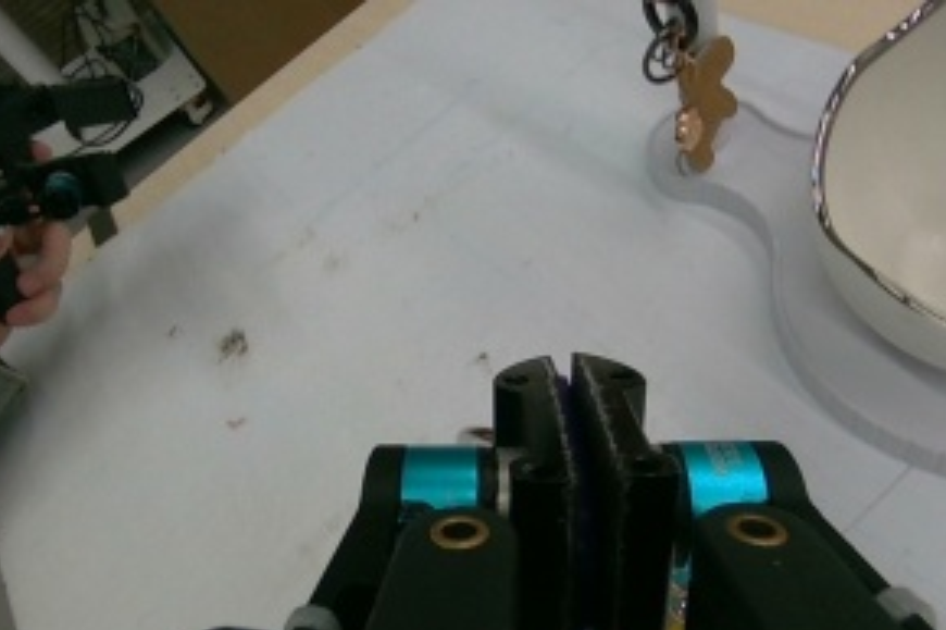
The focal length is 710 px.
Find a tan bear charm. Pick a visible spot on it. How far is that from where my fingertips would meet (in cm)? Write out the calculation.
Where the fingertips would meet: pixel (545, 432), depth ~ 11.2 cm
Tan bear charm: pixel (706, 99), depth ~ 30.1 cm
Forward = object depth - fingertip depth = 30.1 - 11.2 = 18.9 cm
Right of the fingertips ~ 8.3 cm
Down from the fingertips ~ -13.0 cm
Straight-line distance = sqrt(forward**2 + right**2 + down**2) = sqrt(18.9**2 + 8.3**2 + (-13.0)**2) = 24.4 cm
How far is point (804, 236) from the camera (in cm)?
29.6
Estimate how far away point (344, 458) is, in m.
0.334
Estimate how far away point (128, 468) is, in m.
0.381
